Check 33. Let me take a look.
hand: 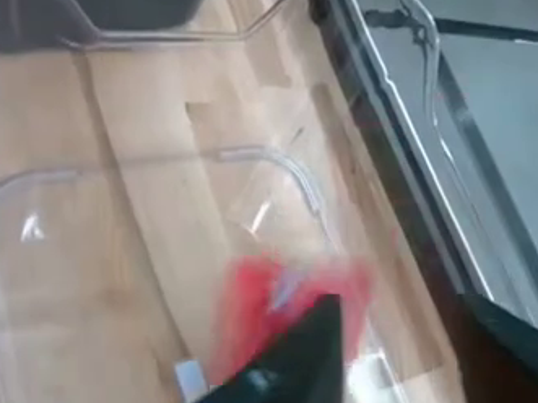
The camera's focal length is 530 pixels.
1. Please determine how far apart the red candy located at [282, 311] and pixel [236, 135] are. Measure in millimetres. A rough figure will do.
Roughly 98 mm
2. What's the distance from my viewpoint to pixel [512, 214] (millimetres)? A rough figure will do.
Roughly 1565 mm
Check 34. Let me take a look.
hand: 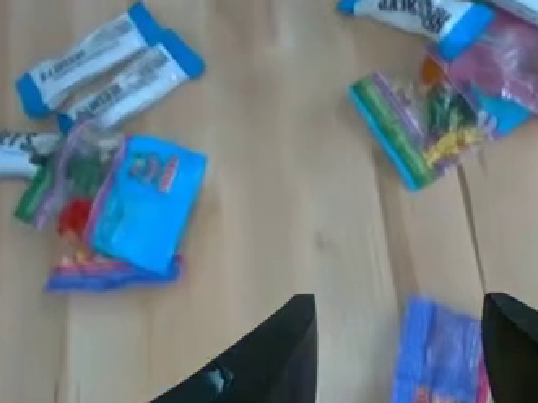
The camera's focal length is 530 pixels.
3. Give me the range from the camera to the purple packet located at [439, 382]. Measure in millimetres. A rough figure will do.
Roughly 232 mm
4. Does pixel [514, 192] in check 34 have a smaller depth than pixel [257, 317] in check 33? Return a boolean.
False
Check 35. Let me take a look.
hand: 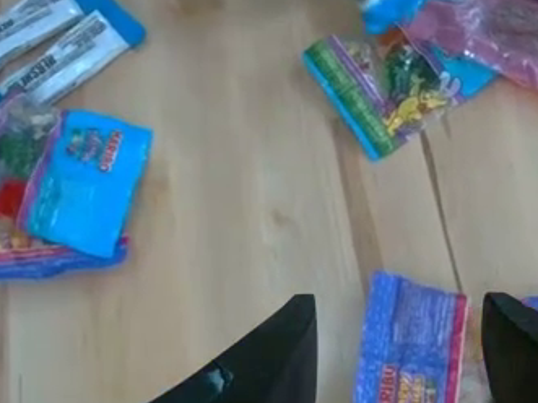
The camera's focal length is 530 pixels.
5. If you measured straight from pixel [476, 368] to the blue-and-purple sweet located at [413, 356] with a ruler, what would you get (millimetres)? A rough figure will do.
Roughly 30 mm
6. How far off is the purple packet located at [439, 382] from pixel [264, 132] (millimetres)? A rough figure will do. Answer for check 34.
Roughly 167 mm
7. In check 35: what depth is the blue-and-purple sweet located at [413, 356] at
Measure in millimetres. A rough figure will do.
Roughly 223 mm
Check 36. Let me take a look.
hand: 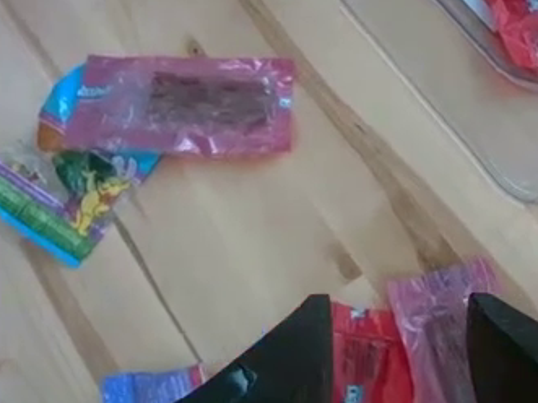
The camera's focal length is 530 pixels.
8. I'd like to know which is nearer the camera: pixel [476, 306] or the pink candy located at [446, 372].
Pixel [476, 306]
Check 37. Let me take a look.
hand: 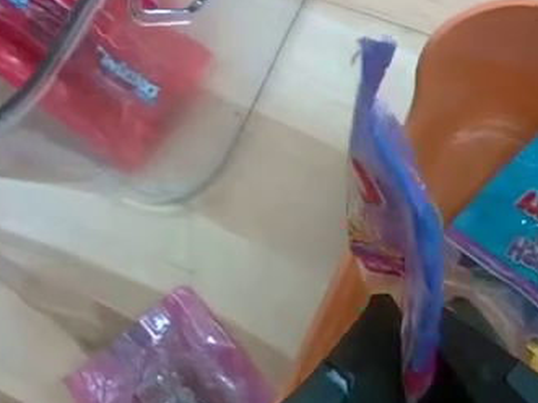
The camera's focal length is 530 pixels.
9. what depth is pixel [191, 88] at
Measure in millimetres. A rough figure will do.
Roughly 205 mm
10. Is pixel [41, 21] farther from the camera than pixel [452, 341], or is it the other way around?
Pixel [41, 21]
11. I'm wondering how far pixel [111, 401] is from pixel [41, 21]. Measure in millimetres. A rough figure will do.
Roughly 140 mm
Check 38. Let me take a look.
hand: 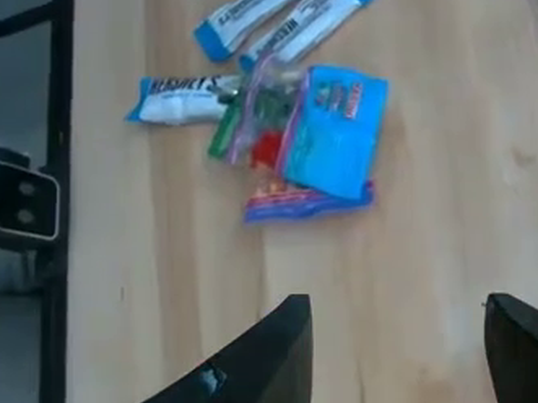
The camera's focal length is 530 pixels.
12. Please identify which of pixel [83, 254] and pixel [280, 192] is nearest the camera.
Pixel [280, 192]
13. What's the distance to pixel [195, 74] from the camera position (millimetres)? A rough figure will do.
Roughly 359 mm
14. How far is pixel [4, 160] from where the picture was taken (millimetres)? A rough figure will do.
Roughly 351 mm
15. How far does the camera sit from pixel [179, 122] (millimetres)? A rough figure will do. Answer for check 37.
Roughly 207 mm
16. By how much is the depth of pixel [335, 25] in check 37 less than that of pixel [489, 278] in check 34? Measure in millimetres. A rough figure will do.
48 mm
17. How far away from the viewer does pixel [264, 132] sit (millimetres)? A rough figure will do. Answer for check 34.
Roughly 312 mm
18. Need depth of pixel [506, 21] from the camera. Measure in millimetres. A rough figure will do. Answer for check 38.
Roughly 270 mm
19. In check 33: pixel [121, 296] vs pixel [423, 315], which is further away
Pixel [423, 315]
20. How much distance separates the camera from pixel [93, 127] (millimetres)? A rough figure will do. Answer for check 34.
Roughly 323 mm
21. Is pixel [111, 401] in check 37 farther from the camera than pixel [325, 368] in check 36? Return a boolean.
True
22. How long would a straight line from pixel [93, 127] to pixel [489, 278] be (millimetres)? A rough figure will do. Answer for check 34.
Roughly 233 mm
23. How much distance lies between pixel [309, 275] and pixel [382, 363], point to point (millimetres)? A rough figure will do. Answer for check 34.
Roughly 59 mm
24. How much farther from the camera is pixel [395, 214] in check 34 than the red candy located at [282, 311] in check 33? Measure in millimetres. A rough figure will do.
50 mm
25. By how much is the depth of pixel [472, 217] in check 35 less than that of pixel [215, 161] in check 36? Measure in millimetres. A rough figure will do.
41 mm
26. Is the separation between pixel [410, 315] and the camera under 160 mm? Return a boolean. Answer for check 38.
False
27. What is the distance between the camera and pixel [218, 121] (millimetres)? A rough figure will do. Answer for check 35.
Roughly 292 mm
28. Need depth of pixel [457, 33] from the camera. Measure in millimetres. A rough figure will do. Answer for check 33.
Roughly 1917 mm
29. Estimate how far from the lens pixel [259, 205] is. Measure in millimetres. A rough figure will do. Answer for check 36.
Roughly 273 mm
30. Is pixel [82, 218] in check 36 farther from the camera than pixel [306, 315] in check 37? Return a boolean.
True
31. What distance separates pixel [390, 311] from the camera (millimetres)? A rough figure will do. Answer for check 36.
Roughly 245 mm
